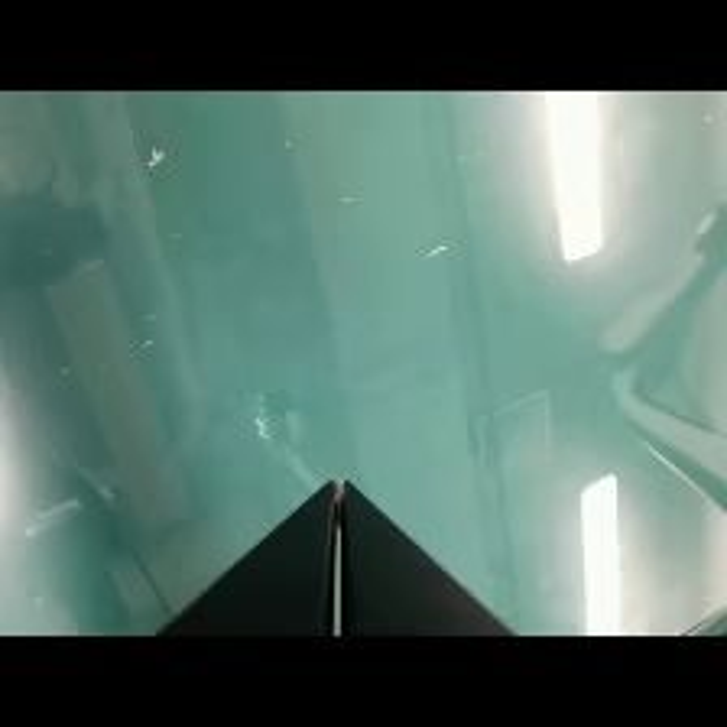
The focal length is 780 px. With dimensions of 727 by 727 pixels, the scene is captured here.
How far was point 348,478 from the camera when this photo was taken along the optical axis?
0.392m

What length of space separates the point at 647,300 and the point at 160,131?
282 mm

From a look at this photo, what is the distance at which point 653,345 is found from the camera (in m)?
0.452

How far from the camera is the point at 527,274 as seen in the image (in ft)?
1.300

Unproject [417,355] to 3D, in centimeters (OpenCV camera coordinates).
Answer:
(3.8, -1.0, 38.4)

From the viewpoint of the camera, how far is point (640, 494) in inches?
19.50

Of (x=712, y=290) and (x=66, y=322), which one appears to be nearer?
(x=66, y=322)

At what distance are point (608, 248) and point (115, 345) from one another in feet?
0.847

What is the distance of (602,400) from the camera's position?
0.450 metres

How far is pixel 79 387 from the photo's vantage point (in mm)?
320

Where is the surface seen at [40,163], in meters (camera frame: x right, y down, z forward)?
(-0.109, -0.078, 0.285)

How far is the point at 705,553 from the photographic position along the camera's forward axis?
547 mm

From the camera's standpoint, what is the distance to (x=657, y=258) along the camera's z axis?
16.90 inches

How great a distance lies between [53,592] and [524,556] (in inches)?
10.59

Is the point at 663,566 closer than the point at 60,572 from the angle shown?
No

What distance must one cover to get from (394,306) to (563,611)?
0.850 feet

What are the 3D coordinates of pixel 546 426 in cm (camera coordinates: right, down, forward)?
(11.7, 2.9, 43.9)

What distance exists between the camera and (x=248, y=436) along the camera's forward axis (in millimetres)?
361

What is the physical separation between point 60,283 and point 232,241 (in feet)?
0.232
